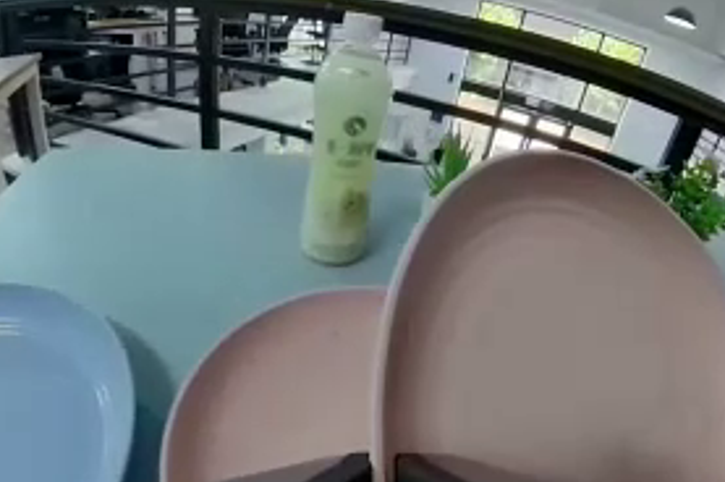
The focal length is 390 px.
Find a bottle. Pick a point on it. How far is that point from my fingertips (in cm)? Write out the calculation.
Where the fingertips would meet: pixel (402, 445), depth ≈ 11.0 cm
Bottle: pixel (352, 90), depth ≈ 28.6 cm
Ahead = object depth − fingertip depth = 28.6 − 11.0 = 17.6 cm
Right of the fingertips ≈ -2.5 cm
Down from the fingertips ≈ -18.5 cm
Distance = √(ahead² + right² + down²) = √(17.6² + (-2.5)² + (-18.5)²) = 25.7 cm
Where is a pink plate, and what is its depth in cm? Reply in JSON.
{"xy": [281, 391], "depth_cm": 23.3}
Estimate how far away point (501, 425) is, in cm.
13.2
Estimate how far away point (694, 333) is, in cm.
16.9
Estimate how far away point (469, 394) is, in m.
0.13
